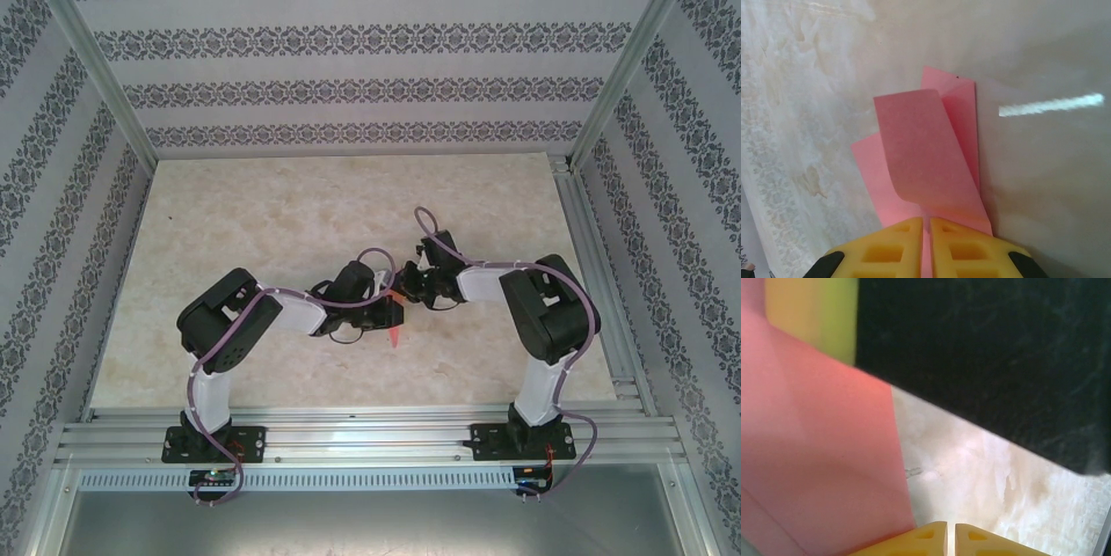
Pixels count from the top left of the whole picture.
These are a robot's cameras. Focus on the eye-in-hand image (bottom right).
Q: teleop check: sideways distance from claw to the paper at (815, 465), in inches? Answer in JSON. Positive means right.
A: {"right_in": -1.4}
